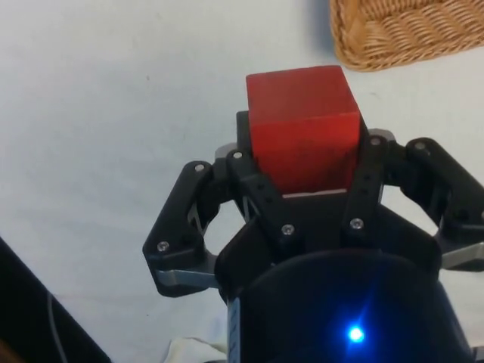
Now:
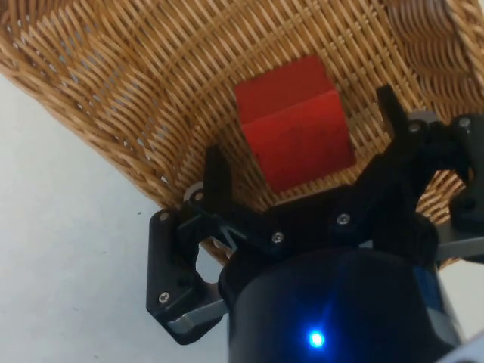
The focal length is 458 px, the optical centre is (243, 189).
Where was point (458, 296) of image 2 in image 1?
[429, 128]
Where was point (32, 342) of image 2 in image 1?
[104, 40]
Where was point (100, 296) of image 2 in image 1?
[185, 12]
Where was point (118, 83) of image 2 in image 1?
out of view
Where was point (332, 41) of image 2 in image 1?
out of view
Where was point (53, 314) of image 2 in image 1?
[138, 15]
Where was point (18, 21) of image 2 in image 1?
out of view
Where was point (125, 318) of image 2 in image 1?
[191, 47]
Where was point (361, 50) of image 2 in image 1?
out of view
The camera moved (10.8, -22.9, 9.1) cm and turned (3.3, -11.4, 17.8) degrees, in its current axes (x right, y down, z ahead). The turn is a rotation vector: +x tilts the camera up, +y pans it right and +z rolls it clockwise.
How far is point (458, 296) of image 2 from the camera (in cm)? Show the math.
In image 1: (429, 128)
Lens distortion: small
With the camera's turn undone = (429, 128) rotated by (-3.3, 11.4, -17.8) degrees = (514, 76)
Shift in y = 76 − 296 = -220 px
Pixels from centre = 76 − 189 = -113 px
Depth = (focal length × move down − pixels from centre × move ahead) / shift = (458 × (-22.9) − (-113) × 9.1) / (-220) = (-10488.2 − (-1028.3)) / (-220) = -9459.9 / (-220) = 43.0 cm
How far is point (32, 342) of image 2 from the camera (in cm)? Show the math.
In image 1: (104, 40)
Lens distortion: small
With the camera's turn undone = (104, 40) rotated by (-3.3, 11.4, -17.8) degrees = (167, 107)
Shift in y = 107 − 342 = -235 px
Pixels from centre = 107 − 189 = -82 px
Depth = (focal length × move down − pixels from centre × move ahead) / shift = (458 × (-22.9) − (-82) × 9.1) / (-235) = (-10488.2 − (-746.2)) / (-235) = -9742 / (-235) = 41.5 cm
